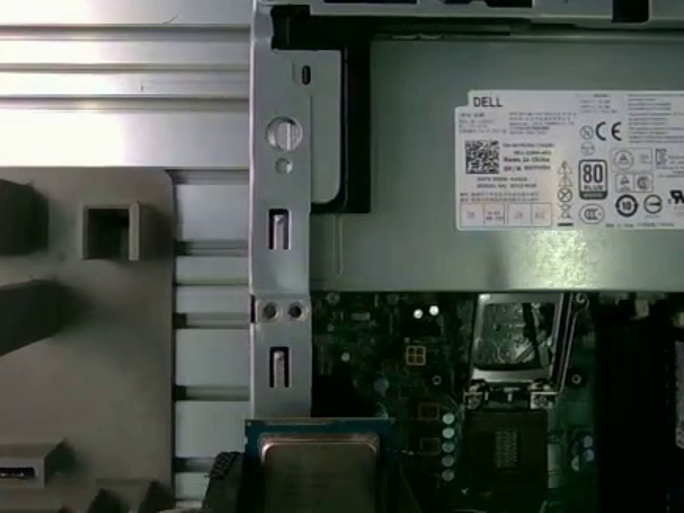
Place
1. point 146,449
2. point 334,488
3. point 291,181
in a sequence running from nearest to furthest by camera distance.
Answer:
point 334,488
point 291,181
point 146,449

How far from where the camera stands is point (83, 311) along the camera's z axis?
1.068 feet

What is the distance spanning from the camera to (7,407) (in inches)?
12.67

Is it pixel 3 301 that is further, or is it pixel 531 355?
pixel 531 355

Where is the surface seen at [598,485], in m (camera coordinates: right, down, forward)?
(0.135, 0.122, 0.346)

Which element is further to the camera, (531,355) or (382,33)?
(531,355)

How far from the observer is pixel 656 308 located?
1.093 ft

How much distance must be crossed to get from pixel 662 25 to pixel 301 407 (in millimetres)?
154

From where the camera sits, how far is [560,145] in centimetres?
19.3

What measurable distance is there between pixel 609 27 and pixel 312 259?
4.46 inches

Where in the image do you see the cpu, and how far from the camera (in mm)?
(317,496), 151 mm

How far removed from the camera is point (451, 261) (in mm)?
191

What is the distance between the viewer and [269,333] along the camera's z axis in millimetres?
171

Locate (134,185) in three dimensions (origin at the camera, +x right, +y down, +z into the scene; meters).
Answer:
(-0.113, -0.038, 0.328)

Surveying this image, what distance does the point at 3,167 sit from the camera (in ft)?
1.062

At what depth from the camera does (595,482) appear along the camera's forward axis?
0.346 metres

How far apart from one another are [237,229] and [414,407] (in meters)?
0.134

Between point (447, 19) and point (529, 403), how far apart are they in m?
0.228
